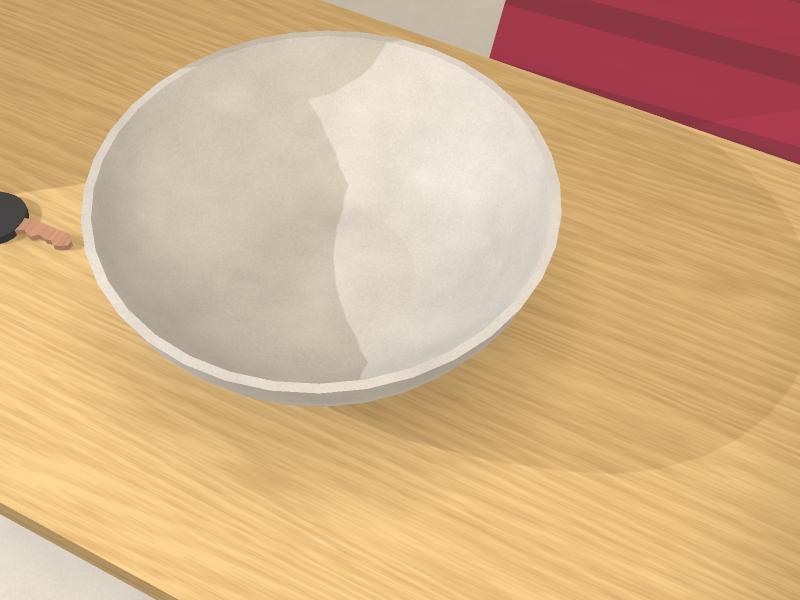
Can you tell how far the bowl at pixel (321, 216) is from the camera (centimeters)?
35.2 centimetres.
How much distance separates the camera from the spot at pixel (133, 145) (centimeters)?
32.1 centimetres.
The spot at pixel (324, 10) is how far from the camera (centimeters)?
42.7 centimetres.
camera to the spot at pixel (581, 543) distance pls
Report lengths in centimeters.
28.6 centimetres.
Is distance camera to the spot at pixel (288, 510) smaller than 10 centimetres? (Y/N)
N.
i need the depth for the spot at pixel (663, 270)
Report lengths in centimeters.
34.6 centimetres.
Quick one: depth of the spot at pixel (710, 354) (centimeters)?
32.5 centimetres.
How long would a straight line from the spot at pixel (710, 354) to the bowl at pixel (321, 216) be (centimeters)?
14.6 centimetres.
